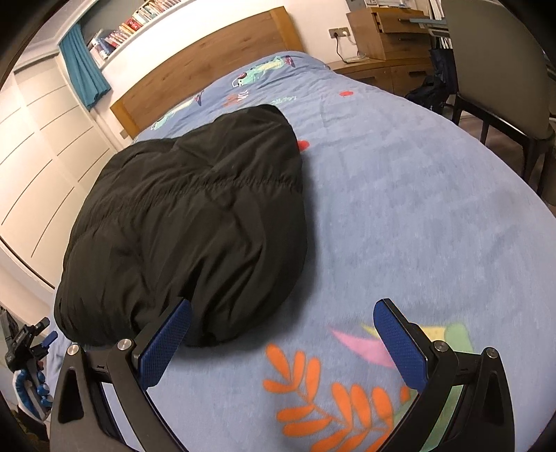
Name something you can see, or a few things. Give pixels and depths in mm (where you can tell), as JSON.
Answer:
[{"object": "wooden nightstand", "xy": [386, 56]}, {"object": "grey chair", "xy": [493, 70]}, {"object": "wooden headboard", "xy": [209, 66], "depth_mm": 1121}]

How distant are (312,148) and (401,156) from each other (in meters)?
0.150

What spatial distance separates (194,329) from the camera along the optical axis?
148mm

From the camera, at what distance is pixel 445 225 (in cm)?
17.0

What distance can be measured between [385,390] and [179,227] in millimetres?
207

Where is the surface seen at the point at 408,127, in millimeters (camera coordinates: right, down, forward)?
(220, -191, 291)

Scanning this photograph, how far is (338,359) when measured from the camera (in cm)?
14.3

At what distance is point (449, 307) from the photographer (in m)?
0.128

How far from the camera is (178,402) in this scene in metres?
0.156

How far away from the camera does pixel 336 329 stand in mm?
159

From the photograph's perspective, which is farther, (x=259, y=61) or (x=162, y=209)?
(x=259, y=61)

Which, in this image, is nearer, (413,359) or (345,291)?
(413,359)

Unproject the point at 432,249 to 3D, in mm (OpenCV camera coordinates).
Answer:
(139, 12, 162)

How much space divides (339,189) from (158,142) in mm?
278

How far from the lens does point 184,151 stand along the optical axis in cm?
23.6

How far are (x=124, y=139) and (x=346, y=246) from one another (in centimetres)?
214.7

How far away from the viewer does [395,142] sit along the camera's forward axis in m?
0.276

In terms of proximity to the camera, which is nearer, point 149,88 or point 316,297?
point 316,297
